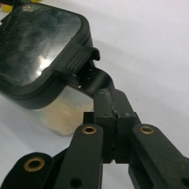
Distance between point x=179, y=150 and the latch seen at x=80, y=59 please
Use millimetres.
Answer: It comes to 116 millimetres.
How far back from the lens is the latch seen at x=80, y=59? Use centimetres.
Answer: Depth: 10.2 centimetres.
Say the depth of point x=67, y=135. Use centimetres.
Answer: Roughly 17.0 centimetres from the viewpoint.
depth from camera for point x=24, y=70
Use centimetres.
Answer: Somewhere near 10.7 centimetres.
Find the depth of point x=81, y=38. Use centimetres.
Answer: About 11.1 centimetres from the camera.
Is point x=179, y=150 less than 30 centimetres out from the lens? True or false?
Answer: True
